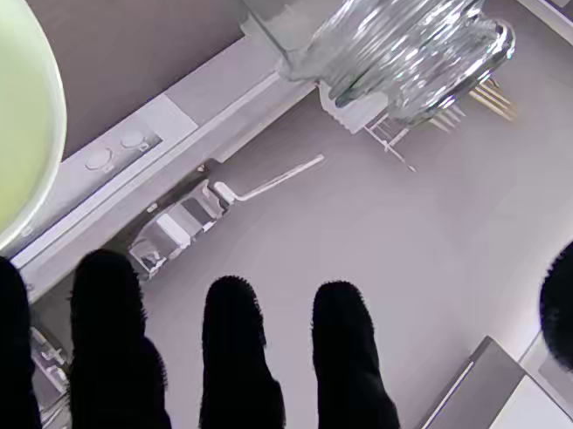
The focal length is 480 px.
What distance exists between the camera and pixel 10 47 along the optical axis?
0.519 feet

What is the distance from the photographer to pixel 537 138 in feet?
2.075

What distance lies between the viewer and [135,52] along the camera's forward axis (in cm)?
39.3

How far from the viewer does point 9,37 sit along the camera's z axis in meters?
0.156

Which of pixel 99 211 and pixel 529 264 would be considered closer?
pixel 99 211

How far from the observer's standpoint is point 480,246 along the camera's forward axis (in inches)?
21.74

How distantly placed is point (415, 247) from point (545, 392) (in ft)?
0.624

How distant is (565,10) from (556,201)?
1.021 feet

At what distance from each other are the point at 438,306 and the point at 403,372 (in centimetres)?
8.1

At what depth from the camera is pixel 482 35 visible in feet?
0.712

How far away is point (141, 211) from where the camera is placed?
46.8 cm

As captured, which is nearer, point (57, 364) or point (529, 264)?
point (57, 364)

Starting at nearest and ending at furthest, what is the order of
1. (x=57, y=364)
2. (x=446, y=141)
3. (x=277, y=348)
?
(x=57, y=364) < (x=277, y=348) < (x=446, y=141)

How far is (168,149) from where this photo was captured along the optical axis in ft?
1.637

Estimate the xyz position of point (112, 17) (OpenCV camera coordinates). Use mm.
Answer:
(-118, -133, 316)

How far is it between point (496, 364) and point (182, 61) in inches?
17.33

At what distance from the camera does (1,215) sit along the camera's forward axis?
160mm

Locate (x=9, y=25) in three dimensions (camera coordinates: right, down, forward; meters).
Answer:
(-0.094, -0.064, 0.154)

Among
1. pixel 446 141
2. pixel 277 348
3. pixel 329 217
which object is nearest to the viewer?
pixel 277 348

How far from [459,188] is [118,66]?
390 mm

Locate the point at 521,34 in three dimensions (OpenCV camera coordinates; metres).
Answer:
(0.304, -0.236, 0.692)

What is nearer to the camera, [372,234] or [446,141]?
[372,234]

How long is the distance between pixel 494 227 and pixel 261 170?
26.8 centimetres
